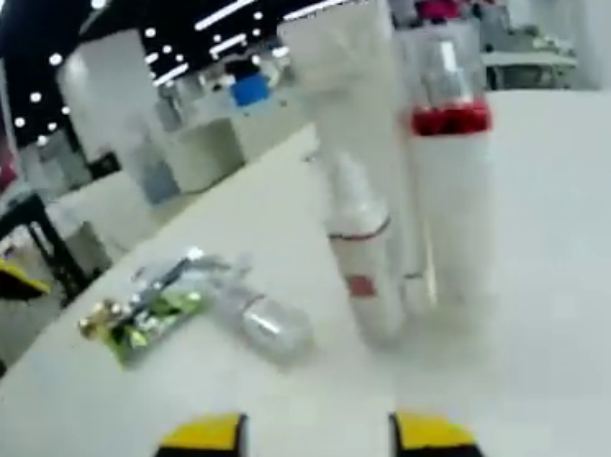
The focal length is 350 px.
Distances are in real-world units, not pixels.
The distance from the point at <199, 189> to the point at <371, 402> is 364.3 cm.
The distance from the point at <564, 226> to the point at <423, 141> is 19.4 cm.
The distance from the point at <325, 451> to the point at <384, 12> is 21.4 cm.
Seen from the camera, the point at <325, 451> lies at a depth of 14.5 cm.
